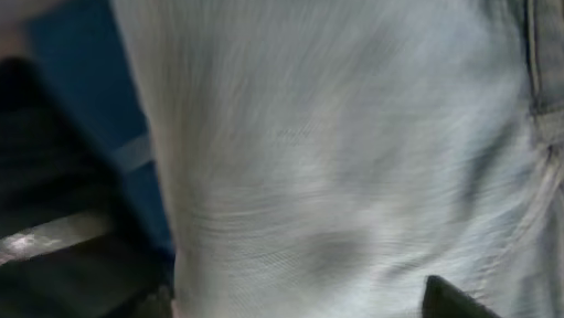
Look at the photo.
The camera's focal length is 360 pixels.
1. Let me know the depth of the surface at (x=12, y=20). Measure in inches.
~8 in
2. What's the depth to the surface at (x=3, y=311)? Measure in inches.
~8 in
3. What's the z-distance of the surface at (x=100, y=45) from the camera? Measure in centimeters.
~17 cm
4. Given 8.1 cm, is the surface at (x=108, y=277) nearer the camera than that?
no
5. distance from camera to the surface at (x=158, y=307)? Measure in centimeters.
~9 cm
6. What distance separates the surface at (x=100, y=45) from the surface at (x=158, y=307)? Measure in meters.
~0.13 m
